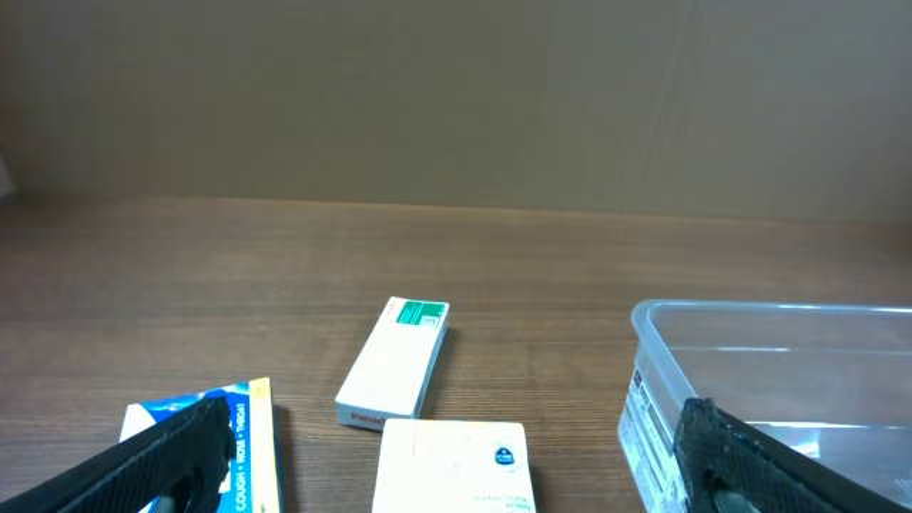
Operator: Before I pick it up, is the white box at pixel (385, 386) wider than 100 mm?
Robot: no
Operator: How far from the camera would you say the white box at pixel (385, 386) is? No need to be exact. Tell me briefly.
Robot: It's roughly 300 mm from the lens.
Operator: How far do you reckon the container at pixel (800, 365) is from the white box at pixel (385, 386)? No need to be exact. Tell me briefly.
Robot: Estimated: 270 mm.
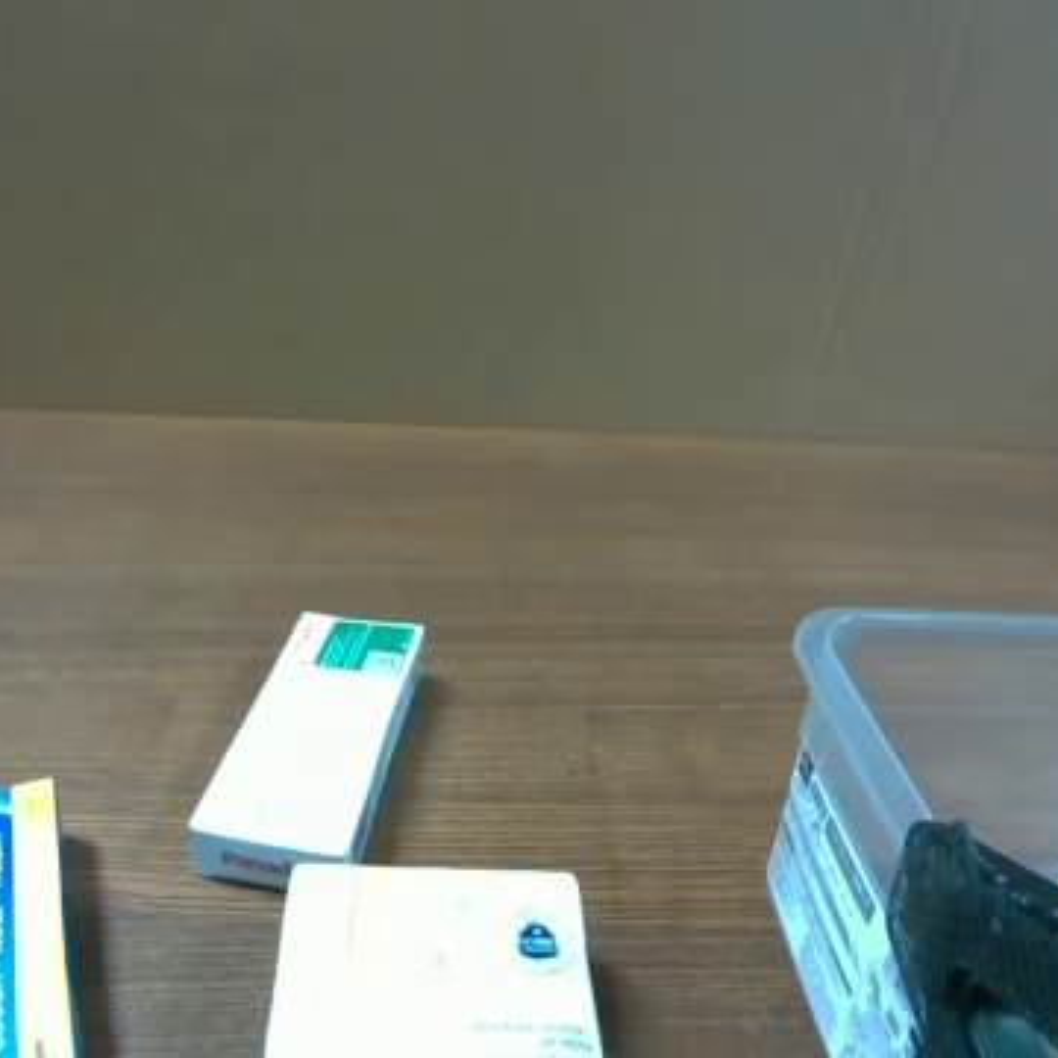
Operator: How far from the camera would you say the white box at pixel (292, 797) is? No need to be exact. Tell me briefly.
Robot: It's roughly 301 mm from the lens.
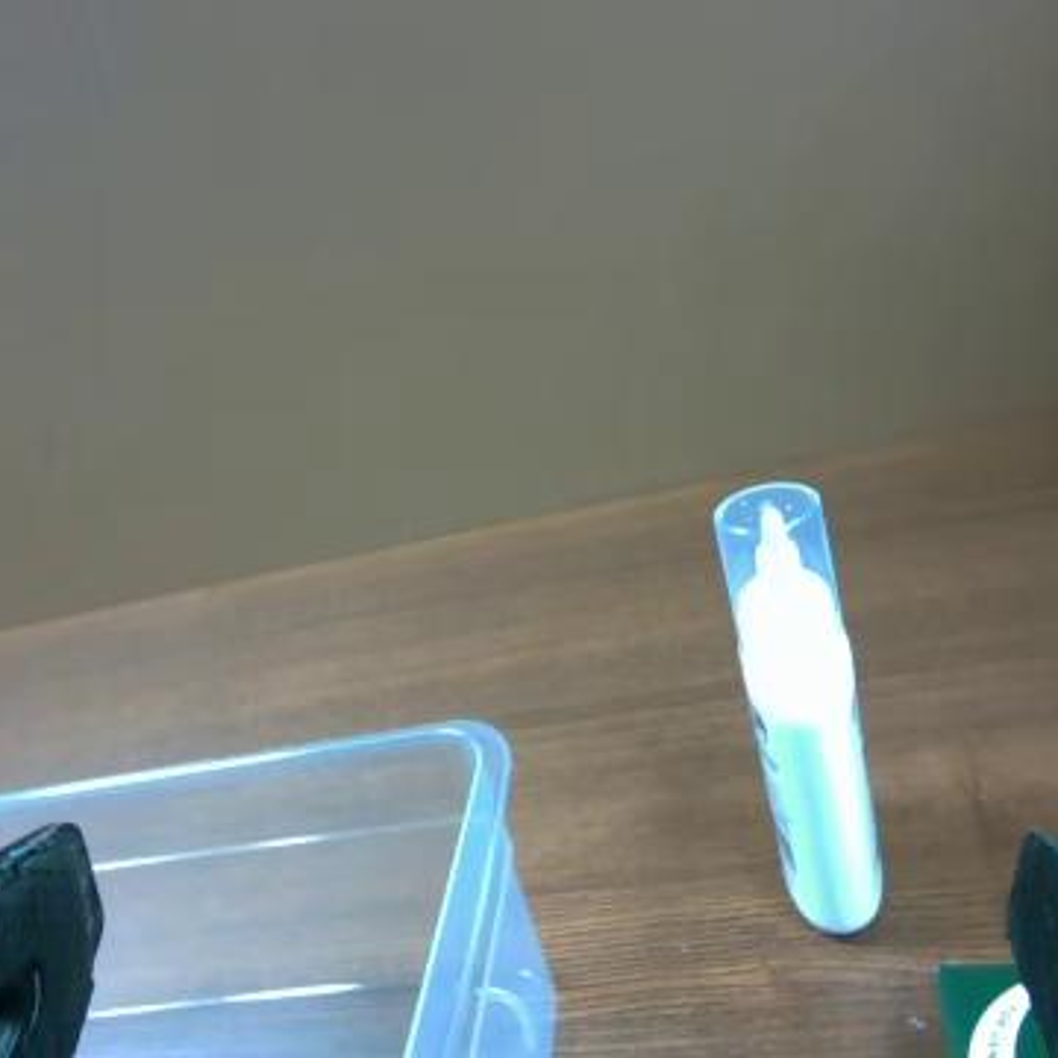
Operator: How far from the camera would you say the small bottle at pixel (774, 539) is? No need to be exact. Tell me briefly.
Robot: It's roughly 260 mm from the lens.
